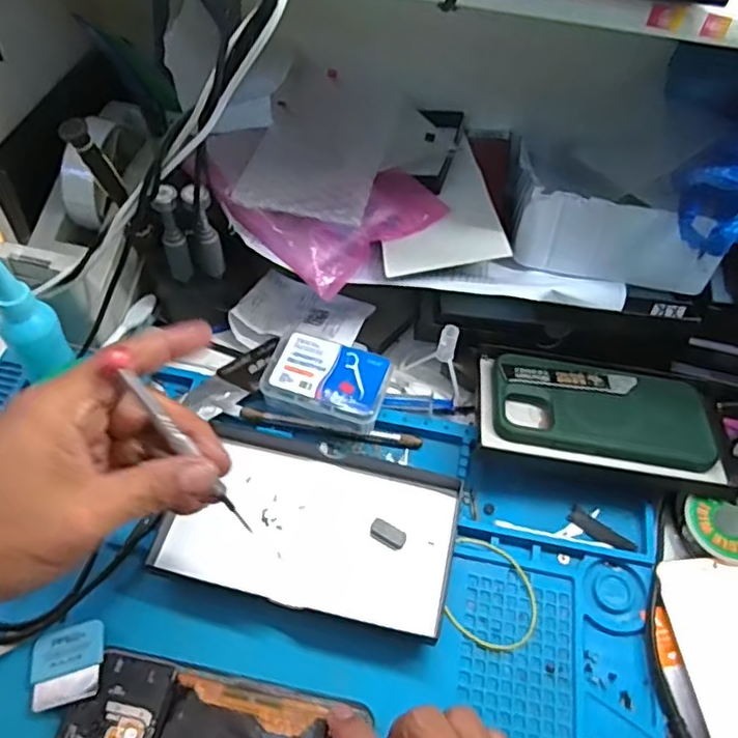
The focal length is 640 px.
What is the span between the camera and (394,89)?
1.720 ft

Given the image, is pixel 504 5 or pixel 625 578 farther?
pixel 625 578

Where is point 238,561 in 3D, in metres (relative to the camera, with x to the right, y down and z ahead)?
(-0.079, 0.117, 0.391)

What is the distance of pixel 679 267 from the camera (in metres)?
0.431

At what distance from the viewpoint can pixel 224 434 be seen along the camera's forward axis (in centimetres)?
43.9

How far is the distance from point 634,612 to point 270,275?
1.148 ft

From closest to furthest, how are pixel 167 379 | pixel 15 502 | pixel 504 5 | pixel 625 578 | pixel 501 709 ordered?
pixel 15 502 → pixel 504 5 → pixel 501 709 → pixel 625 578 → pixel 167 379

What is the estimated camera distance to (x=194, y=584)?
0.387 m

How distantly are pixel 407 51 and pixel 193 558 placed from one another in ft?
1.426

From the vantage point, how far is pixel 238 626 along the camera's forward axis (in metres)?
0.380

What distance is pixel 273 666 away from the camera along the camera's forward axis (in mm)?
372

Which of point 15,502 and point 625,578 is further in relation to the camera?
point 625,578

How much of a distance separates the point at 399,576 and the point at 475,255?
0.709 ft

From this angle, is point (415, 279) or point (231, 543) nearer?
point (231, 543)

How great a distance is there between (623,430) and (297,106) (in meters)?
0.338

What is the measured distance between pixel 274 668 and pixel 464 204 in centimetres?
33.3

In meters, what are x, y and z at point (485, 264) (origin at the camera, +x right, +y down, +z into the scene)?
(0.082, -0.073, 0.452)

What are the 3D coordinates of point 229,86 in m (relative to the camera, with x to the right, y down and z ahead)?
(-0.074, -0.149, 0.339)

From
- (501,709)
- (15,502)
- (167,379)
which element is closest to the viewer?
(15,502)

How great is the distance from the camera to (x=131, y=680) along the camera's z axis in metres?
0.354

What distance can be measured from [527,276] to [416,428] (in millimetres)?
131

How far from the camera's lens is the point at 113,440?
12.82 inches

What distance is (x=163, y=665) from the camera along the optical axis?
360 millimetres
